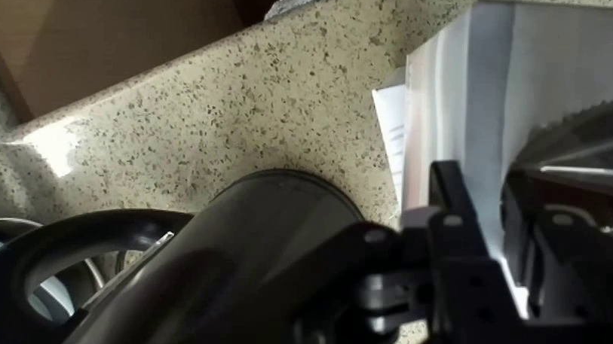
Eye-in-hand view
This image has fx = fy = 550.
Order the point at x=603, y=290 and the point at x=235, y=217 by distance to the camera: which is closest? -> the point at x=603, y=290
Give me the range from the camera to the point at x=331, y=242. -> approx. 4.8 in
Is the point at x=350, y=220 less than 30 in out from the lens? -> yes
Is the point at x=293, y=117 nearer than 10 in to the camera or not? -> no
